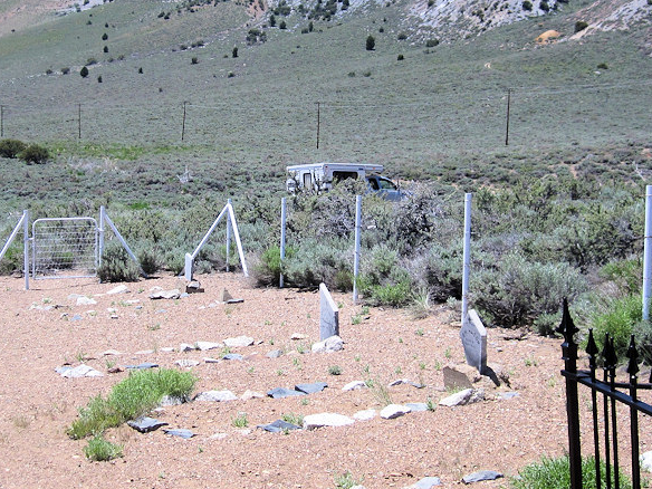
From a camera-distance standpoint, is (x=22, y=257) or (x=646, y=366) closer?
(x=646, y=366)

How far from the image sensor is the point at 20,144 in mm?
46732

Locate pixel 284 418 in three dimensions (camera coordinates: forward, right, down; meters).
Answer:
(6.60, -0.35, 1.41)

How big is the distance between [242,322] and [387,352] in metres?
3.24

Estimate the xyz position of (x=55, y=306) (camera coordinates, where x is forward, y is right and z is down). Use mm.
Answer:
(13344, -4560, 1040)

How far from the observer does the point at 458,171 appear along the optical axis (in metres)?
34.9

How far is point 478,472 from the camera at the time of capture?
17.1ft

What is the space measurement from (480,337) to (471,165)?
29.5 meters

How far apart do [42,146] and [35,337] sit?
127 feet

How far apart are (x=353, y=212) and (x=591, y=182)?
13.6 m

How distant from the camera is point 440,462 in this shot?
215 inches

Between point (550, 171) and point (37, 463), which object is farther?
point (550, 171)

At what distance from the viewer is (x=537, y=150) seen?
127ft

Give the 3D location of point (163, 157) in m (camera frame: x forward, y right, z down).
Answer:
(44.18, -9.11, -4.86)

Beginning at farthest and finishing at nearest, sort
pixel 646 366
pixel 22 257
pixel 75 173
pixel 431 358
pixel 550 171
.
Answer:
1. pixel 75 173
2. pixel 550 171
3. pixel 22 257
4. pixel 431 358
5. pixel 646 366

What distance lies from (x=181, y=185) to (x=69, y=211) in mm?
11786

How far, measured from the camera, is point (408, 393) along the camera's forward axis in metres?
7.15

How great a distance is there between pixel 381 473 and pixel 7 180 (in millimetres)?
35882

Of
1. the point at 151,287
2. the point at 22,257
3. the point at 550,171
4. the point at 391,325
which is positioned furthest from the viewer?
the point at 550,171

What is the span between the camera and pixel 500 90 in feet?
183

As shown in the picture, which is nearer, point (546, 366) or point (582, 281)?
point (546, 366)

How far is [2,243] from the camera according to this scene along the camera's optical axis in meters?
19.0

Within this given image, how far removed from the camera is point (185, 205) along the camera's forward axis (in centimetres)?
2974
